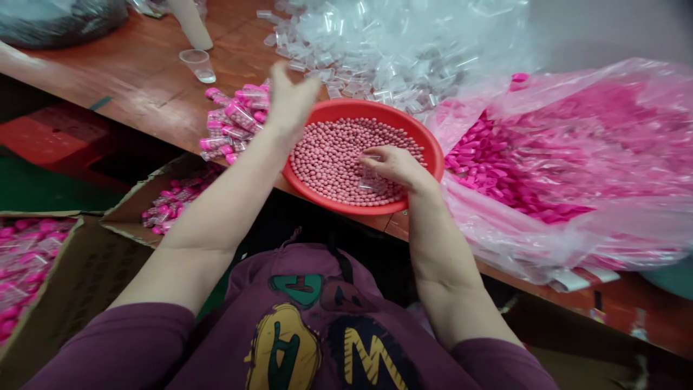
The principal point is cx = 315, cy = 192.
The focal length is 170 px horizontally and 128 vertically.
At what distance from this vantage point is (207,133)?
44.3 centimetres

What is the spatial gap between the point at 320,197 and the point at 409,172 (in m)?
0.15

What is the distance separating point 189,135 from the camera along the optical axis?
17.23 inches

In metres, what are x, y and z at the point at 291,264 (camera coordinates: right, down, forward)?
(-0.048, 0.194, 0.347)

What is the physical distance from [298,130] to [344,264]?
0.34 m

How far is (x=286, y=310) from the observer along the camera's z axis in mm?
189

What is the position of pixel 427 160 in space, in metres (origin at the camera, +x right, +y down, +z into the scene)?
(0.235, -0.089, 0.357)

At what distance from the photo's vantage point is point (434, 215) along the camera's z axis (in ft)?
0.83

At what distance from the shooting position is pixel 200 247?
0.620 ft

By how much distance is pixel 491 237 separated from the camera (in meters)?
0.35

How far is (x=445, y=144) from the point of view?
417 millimetres

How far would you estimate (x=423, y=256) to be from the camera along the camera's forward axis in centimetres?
26.7

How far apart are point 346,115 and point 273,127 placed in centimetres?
27.6

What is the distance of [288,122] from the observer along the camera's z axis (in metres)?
0.20

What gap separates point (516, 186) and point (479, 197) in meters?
0.16

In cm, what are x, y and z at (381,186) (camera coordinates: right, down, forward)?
(14.5, -1.7, 36.9)

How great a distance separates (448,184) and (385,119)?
0.836ft
